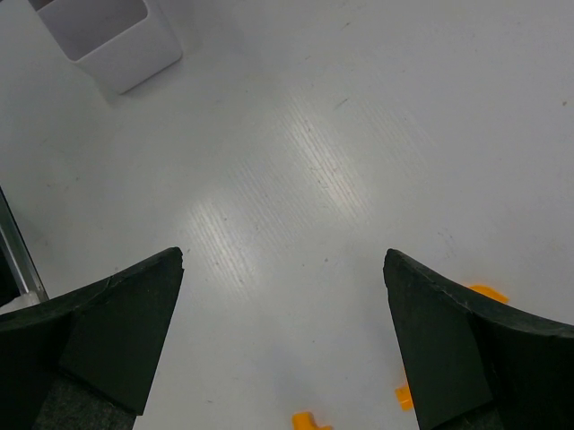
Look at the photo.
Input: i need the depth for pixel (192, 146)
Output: Roughly 38.0 cm
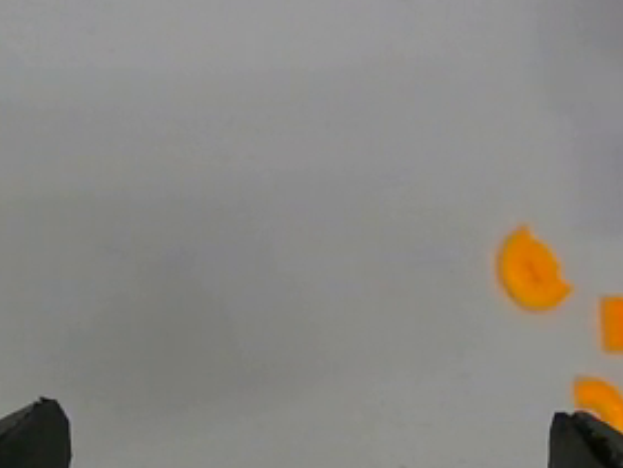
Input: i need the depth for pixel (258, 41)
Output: Roughly 48.2 cm
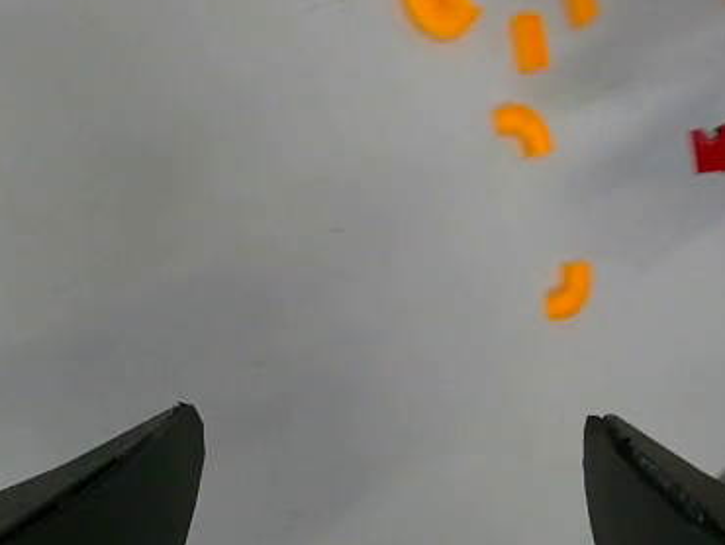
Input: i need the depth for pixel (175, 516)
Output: Roughly 13.6 cm
